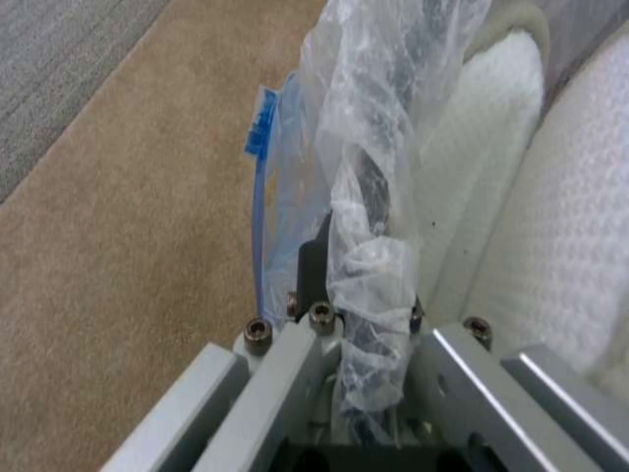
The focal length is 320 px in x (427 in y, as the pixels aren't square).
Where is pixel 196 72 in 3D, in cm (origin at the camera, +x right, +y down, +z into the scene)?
(-22.0, -23.0, 59.6)

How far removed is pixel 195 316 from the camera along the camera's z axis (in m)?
0.391

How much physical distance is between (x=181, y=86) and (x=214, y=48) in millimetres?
107

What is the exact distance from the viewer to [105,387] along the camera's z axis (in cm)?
34.7

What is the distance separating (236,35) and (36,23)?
37.9 centimetres

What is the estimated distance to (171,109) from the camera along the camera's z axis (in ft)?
1.791

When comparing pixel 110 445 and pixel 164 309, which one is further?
pixel 164 309

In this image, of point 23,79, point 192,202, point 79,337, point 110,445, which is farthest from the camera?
point 23,79

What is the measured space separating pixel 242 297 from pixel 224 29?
469mm

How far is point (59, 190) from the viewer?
45.2 centimetres

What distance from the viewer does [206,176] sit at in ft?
1.605

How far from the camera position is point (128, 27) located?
0.637 m

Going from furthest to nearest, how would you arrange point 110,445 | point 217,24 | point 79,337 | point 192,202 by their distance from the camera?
point 217,24
point 192,202
point 79,337
point 110,445

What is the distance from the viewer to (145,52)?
608mm

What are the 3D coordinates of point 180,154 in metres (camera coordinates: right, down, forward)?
(-0.210, -0.097, 0.503)

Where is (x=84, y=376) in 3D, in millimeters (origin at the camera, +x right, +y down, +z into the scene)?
(-254, 117, 350)

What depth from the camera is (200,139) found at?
52.1cm

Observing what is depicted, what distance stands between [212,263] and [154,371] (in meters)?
0.119

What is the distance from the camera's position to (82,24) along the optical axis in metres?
0.630

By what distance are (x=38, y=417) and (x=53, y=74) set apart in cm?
45.7

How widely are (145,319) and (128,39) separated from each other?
1.521 feet

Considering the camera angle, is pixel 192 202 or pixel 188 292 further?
pixel 192 202

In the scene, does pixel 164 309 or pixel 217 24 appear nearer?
pixel 164 309
